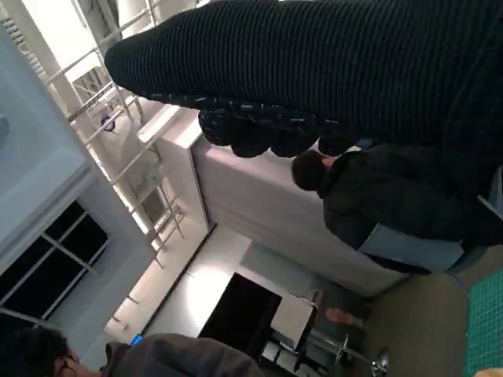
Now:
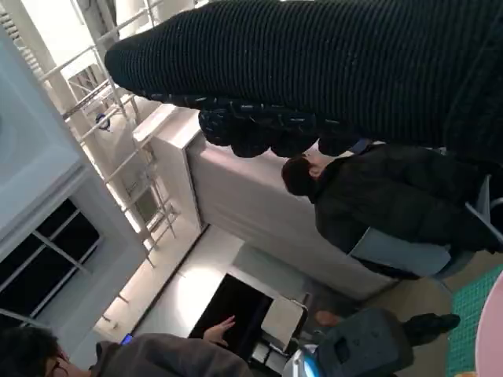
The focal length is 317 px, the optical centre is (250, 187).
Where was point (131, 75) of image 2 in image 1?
on the gripper
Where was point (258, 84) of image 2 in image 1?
on the gripper
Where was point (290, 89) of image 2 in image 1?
on the gripper
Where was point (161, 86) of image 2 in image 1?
on the gripper
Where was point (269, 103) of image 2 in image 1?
on the gripper
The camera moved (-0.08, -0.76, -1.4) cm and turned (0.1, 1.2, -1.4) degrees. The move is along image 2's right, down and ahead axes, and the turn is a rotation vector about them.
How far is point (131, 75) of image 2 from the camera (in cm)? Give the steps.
In image 1: it moves with the camera, so can't triangulate
Estimated depth ≈ 8.0 cm
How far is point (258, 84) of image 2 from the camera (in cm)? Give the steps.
In image 1: it moves with the camera, so can't triangulate
Estimated depth ≈ 6.8 cm
